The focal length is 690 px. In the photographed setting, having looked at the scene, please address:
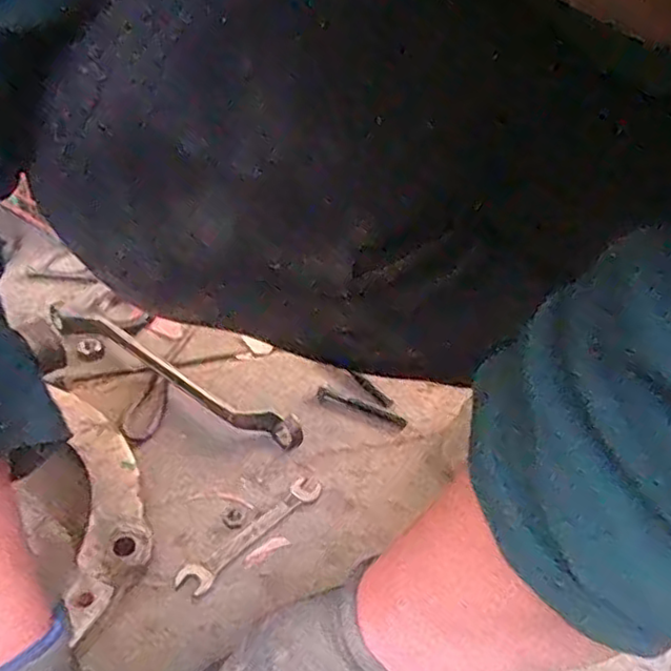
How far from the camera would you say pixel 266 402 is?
694 millimetres

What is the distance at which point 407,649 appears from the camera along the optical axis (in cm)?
31.4

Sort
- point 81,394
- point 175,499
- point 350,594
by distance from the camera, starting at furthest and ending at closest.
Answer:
point 81,394 > point 175,499 > point 350,594

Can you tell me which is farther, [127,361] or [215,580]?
[127,361]

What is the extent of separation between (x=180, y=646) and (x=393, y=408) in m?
0.302

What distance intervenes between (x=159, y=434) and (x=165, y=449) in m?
0.018

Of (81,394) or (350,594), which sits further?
(81,394)

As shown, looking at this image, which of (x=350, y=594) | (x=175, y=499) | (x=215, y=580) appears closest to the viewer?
(x=350, y=594)

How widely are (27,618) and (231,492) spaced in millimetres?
318

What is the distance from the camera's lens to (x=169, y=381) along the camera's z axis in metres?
0.705

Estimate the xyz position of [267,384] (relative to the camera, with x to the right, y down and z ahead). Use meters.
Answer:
(-0.069, 0.050, 0.704)

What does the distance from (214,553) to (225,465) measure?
0.307 ft

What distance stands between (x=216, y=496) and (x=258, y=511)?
0.041 meters

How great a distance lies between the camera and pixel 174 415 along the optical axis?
66.5cm

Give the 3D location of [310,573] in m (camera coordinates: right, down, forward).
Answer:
(-0.020, 0.190, 0.551)

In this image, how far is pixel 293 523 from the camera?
0.585 meters

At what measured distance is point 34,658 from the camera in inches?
11.29

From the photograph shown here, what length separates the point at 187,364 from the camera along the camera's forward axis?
0.733 meters

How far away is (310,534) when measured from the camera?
57.9 cm

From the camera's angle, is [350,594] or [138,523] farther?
[138,523]

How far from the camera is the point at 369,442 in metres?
0.662

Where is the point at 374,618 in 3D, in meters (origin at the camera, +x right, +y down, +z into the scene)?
(0.019, 0.136, 0.331)

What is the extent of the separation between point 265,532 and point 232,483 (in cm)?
6.1
